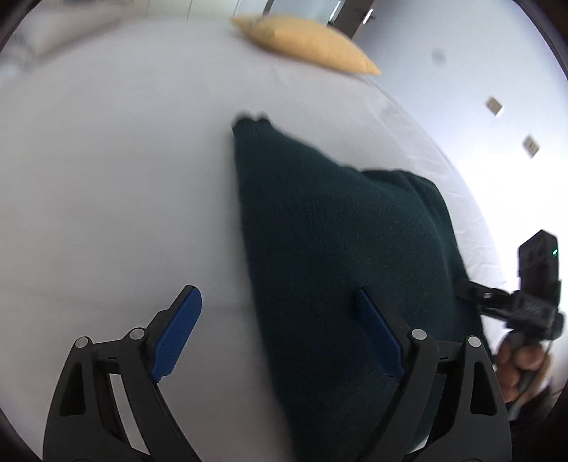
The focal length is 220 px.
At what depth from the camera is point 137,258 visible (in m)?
0.127

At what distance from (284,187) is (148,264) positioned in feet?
0.353

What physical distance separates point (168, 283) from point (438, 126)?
1.856 meters

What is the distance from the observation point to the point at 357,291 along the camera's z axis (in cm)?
10.9

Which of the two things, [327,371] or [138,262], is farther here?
[138,262]

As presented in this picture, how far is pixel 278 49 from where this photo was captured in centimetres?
44.0

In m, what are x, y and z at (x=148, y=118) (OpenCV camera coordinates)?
(-0.140, -0.121, 0.185)

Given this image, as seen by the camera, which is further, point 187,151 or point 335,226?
point 187,151

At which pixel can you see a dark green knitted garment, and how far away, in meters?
(340, 256), 0.126 meters

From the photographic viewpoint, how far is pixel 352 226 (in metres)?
0.135

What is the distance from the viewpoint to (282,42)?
39.0 cm

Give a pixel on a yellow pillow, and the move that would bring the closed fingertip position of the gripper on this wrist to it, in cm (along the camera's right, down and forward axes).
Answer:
(309, 46), offset (7.8, -48.9, 26.9)

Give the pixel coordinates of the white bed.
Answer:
(106, 177)

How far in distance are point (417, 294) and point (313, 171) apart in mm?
116

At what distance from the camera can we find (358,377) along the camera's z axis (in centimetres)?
9.4

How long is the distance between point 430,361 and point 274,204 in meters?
0.126

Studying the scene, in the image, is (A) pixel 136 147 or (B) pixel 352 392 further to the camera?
(A) pixel 136 147

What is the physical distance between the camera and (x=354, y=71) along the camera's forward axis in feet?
1.697

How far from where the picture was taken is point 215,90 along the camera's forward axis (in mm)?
249

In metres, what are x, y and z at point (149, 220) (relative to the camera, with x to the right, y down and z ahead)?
(-0.093, -0.008, 0.141)
